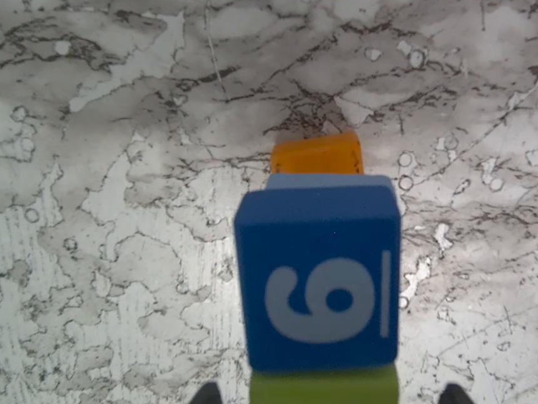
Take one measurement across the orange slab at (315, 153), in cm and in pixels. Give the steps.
Physical size ~ 2.8 cm
Edge pixels: (272, 153), (361, 153)
Size in pixels = 361 - 272 = 89 px
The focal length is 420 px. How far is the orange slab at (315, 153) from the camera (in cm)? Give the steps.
Distance from the camera = focal length * physical size / size in pixels = 420 * 2.8 / 89 = 13.2 cm
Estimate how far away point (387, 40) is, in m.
0.14
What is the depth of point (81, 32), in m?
0.13
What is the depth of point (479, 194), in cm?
15.4
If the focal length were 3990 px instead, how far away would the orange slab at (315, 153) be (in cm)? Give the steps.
Distance from the camera = focal length * physical size / size in pixels = 3990 * 2.8 / 89 = 125.5 cm
